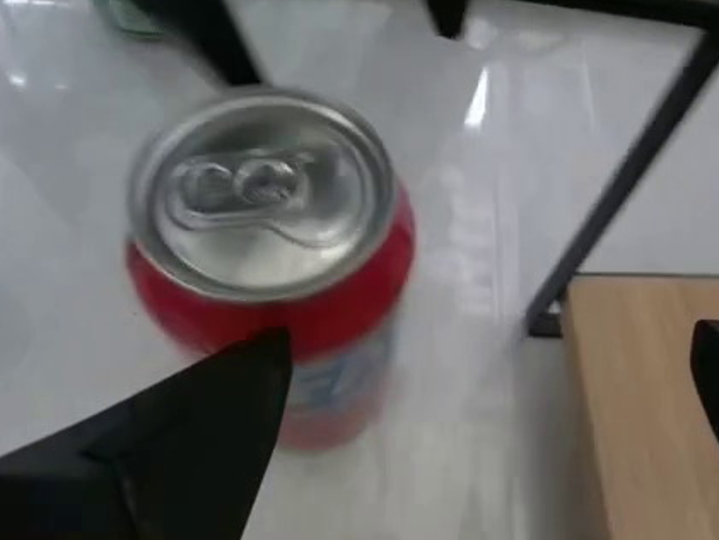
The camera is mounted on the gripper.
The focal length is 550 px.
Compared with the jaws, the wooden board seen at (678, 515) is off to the right.
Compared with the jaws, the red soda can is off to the left.
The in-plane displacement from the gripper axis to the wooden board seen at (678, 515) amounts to 6.2 centimeters right and 7.2 centimeters down.
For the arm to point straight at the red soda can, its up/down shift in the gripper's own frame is 2.2 centimeters up.
